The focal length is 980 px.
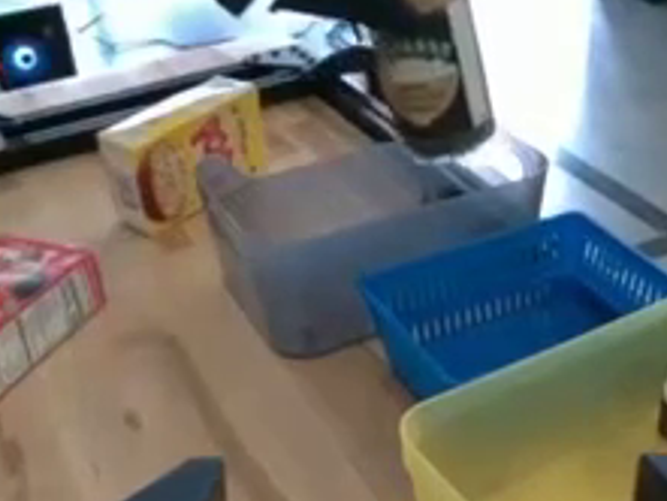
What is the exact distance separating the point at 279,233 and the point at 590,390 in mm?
264

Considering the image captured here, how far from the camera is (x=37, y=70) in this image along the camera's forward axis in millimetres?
2447

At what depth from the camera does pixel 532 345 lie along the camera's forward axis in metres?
0.57

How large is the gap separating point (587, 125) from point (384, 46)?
7.503ft

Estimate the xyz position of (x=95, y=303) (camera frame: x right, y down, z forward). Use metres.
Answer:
(-0.154, 0.035, 0.638)

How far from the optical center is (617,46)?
3182 mm

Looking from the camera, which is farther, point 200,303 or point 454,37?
point 200,303

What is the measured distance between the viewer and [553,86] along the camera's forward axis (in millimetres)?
2953

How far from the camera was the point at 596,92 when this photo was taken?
2.91 metres

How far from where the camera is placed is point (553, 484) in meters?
0.47

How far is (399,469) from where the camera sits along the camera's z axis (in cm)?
49.3

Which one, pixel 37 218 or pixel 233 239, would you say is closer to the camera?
pixel 233 239

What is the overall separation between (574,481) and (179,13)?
126.10 inches

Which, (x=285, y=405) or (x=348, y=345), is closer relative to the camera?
(x=285, y=405)

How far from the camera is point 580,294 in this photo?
0.59m

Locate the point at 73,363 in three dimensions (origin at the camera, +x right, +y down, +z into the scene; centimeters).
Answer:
(-15.7, 6.9, 59.6)

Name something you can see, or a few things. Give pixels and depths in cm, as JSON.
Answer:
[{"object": "jar", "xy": [433, 79], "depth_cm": 54.8}]

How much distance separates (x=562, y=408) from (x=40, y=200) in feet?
1.58
